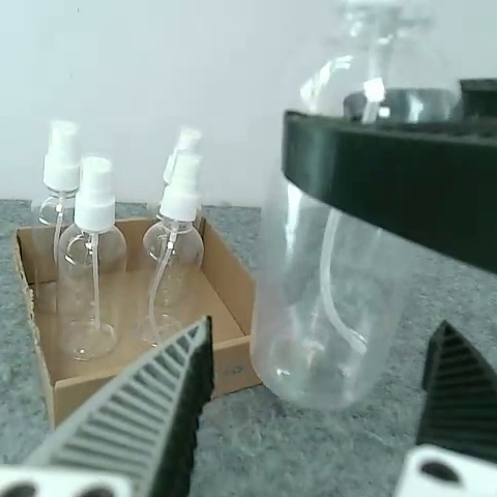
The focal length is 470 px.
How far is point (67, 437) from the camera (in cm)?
8.2
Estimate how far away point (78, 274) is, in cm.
29.5
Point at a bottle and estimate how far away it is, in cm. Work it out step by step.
Location: (91, 247)
Opposite edges: (59, 256), (126, 260)
Apparent span = sqrt((126 - 59)**2 + (260 - 256)**2) = 67 px
Physical span ~ 4.1 cm
Depth = focal length * physical span / apparent span = 470 * 4.1 / 67 = 28.8 cm
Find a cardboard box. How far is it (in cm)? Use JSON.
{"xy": [225, 285], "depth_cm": 40.9}
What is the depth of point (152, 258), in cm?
31.1
